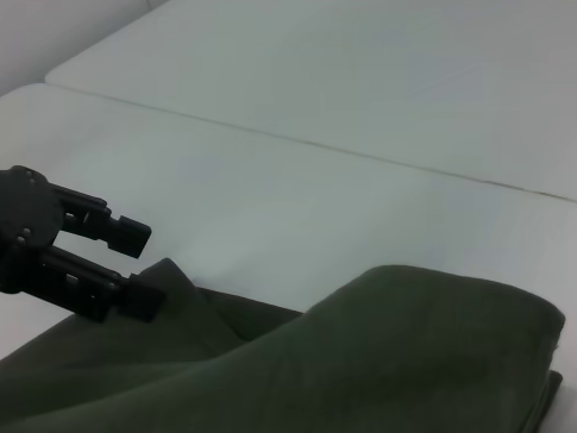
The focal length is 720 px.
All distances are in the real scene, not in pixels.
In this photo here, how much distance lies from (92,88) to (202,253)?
0.355m

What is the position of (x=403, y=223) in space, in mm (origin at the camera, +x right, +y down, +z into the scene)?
(68, 4, 426)

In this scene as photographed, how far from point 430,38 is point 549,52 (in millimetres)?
108

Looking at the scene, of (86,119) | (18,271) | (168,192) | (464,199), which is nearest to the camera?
(18,271)

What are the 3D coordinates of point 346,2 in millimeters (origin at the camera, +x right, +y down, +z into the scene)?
(60, -221, 744)

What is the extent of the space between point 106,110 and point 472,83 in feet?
1.116

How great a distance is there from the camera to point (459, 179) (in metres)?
0.448

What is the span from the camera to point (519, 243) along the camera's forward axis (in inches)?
15.27

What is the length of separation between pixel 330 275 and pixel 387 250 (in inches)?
1.41

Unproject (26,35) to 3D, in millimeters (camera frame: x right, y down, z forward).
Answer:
(-301, -209, 818)

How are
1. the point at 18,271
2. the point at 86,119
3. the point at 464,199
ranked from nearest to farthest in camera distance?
the point at 18,271
the point at 464,199
the point at 86,119

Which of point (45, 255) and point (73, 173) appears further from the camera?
point (73, 173)

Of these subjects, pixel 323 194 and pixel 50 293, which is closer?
pixel 50 293

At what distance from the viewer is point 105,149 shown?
611 mm

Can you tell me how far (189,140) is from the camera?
1.911ft

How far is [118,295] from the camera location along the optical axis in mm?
350

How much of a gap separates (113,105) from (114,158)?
4.41 inches

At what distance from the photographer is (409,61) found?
596mm

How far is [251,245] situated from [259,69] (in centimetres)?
26.6

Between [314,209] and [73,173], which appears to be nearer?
[314,209]

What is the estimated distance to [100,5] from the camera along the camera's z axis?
0.874 m

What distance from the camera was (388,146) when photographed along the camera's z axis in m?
0.498

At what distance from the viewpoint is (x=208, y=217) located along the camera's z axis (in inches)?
19.08
